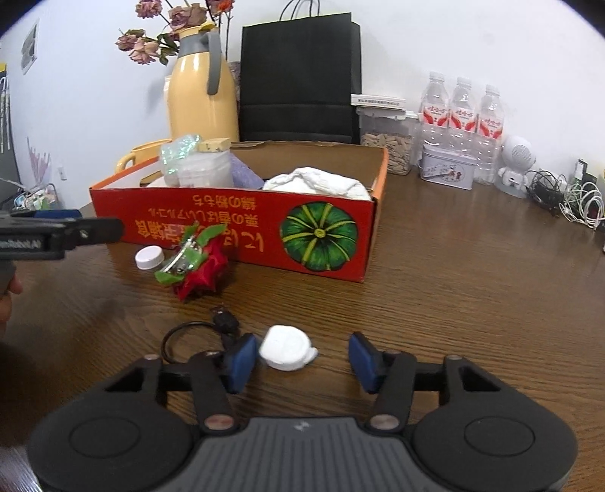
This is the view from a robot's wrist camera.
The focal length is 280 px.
- What's the distance from my viewpoint to the white bottle cap near x=149, y=257, in mm?
- 243 mm
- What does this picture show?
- It shows a black gripper with blue-tipped jaws over a wooden table that holds an open box and various small household items.
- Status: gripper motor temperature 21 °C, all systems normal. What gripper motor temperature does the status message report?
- 21 °C
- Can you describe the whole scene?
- A gripper reaches over a brown wooden table towards a small white object, with a red artificial flower and an open red cardboard box behind it. Further back are a yellow jug with flowers, a black paper bag, a clear container and some plastic bottles against a white wall. Part of another black device and some fingers show at the left edge.
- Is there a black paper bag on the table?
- Yes, a black paper bag stands behind the box.
